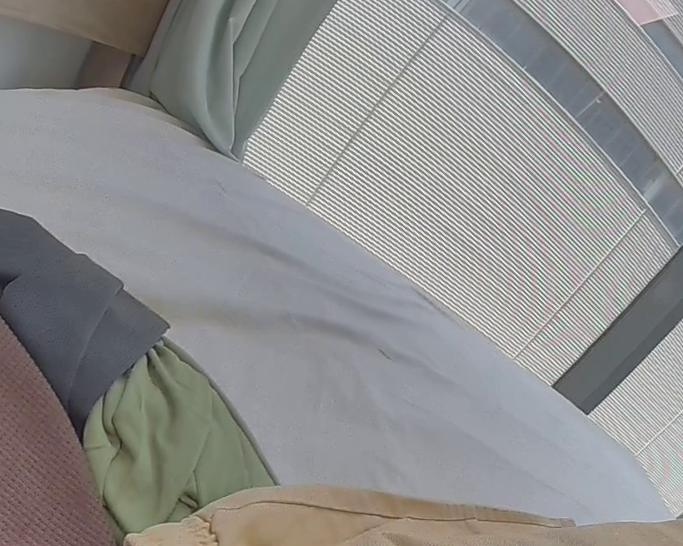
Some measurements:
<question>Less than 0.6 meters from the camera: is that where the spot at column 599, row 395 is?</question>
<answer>no</answer>
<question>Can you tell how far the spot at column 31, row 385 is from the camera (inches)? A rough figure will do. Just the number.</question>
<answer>6</answer>
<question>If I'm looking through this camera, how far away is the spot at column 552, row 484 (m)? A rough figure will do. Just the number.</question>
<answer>0.51</answer>
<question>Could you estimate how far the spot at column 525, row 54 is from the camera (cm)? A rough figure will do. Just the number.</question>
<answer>110</answer>
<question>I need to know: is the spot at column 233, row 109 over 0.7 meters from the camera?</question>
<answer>yes</answer>
